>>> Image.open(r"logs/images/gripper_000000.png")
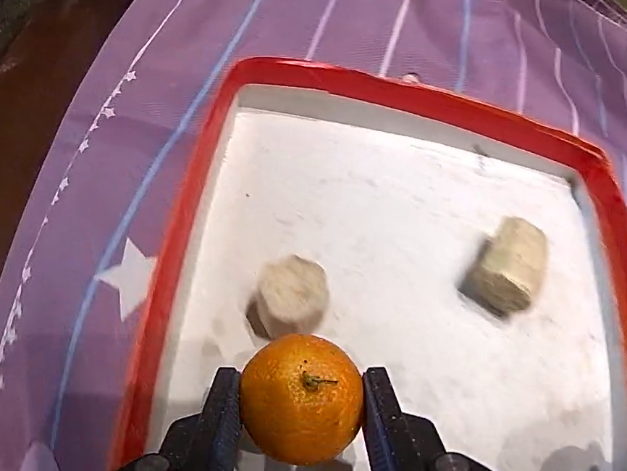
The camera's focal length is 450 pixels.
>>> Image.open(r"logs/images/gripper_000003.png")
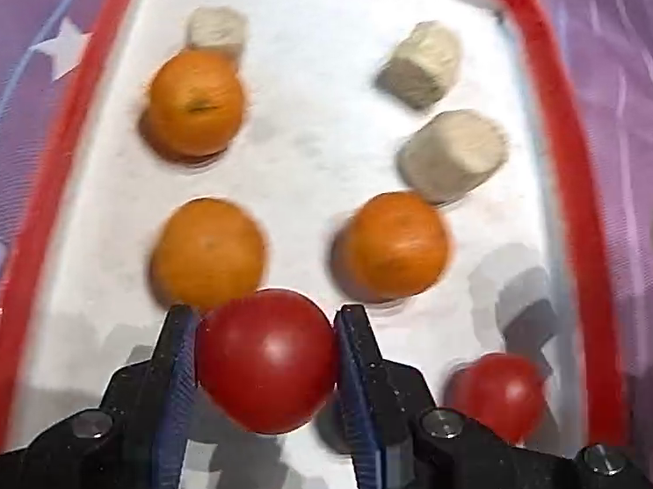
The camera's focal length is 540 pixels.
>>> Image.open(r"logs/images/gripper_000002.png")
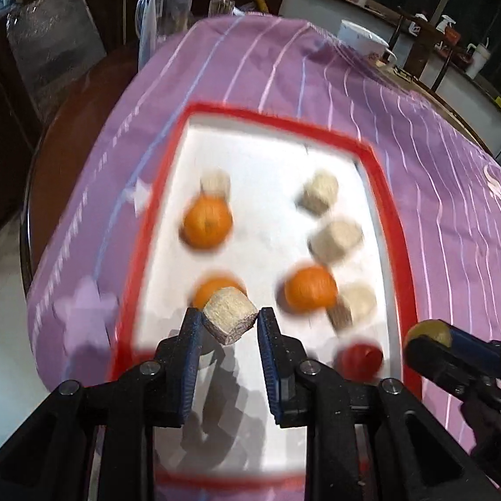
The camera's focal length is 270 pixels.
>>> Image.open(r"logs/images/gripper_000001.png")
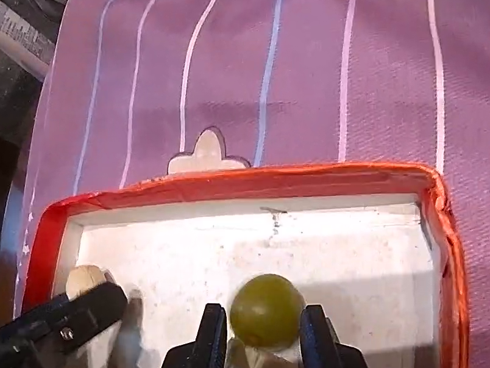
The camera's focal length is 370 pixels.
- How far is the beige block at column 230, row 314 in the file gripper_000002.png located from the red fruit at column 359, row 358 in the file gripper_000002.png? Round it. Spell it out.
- ten centimetres
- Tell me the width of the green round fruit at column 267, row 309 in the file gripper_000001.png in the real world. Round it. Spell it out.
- two centimetres
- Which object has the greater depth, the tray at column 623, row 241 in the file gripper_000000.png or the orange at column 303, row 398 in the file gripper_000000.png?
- the tray
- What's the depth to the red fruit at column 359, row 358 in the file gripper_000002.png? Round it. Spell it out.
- fifteen centimetres
